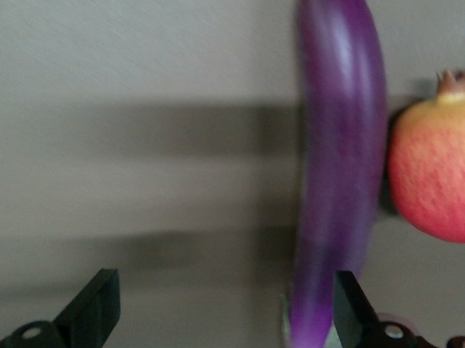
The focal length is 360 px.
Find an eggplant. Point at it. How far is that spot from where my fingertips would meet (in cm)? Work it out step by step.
Where the fingertips would meet: at (227, 277), depth: about 16.4 cm
Eggplant: at (341, 175), depth: about 16.6 cm
Forward = object depth - fingertip depth = 16.6 - 16.4 = 0.2 cm
Right of the fingertips: about 5.2 cm
Down from the fingertips: about -4.6 cm
Distance = sqrt(forward^2 + right^2 + down^2) = sqrt(0.2^2 + 5.2^2 + (-4.6)^2) = 6.9 cm
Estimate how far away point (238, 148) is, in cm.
19.8
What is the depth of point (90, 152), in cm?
18.6
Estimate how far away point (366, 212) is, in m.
0.170
